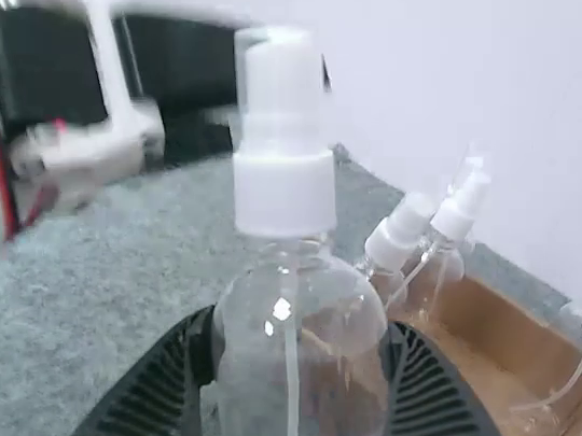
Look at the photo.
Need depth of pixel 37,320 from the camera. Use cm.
31.4 cm

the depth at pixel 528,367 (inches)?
13.6 in

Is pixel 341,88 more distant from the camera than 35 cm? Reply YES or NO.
YES

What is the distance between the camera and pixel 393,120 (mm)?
569 mm

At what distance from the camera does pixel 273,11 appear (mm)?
666 mm

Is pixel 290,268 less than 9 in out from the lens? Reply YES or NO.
YES

